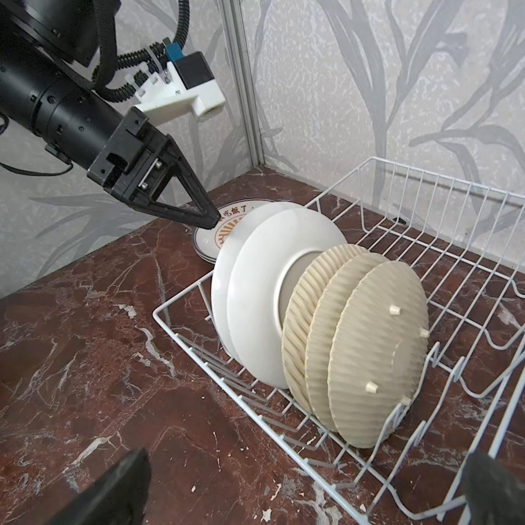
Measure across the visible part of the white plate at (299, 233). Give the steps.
Physical size ~ 17.7 cm
Opposite edges: (244, 365), (308, 209)
Apparent size = sqrt((308 - 244)**2 + (365 - 209)**2) = 169 px
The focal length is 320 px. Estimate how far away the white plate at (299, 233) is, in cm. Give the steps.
Depth = focal length * physical size / apparent size = 320 * 17.7 / 169 = 33.5 cm
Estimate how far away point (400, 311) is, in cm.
30.4
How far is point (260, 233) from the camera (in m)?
0.330
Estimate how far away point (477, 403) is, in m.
0.371
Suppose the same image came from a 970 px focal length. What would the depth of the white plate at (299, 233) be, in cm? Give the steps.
Depth = focal length * physical size / apparent size = 970 * 17.7 / 169 = 101.6 cm
